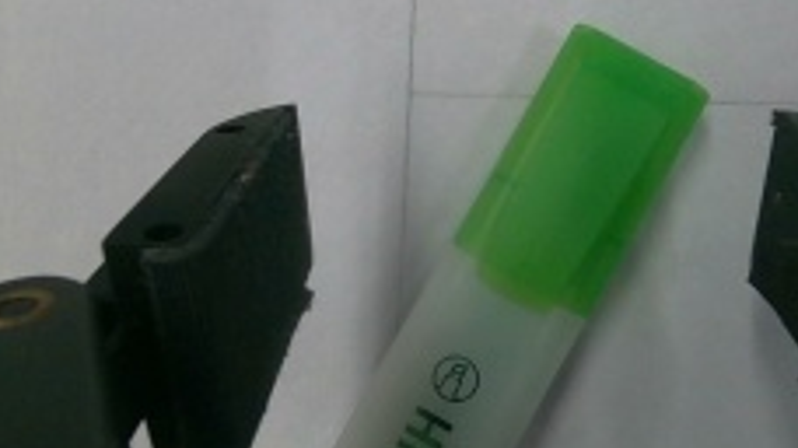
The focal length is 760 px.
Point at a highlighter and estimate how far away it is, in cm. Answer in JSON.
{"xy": [484, 355], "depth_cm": 11.6}
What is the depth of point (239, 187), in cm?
8.7
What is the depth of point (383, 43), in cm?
13.3
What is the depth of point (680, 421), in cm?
12.5
